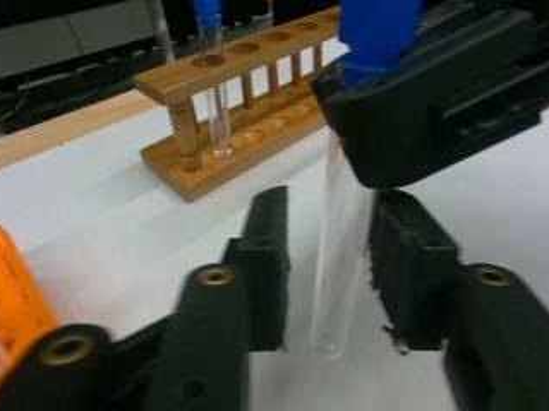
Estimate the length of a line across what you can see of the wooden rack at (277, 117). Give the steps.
Physical size ≈ 8.9 cm
Edge pixels: (226, 45), (266, 158)
Size in the image = √((266 - 226)² + (158 - 45)²) = 120 px
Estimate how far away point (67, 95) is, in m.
1.727
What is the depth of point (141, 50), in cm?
205.3
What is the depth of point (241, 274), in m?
0.073
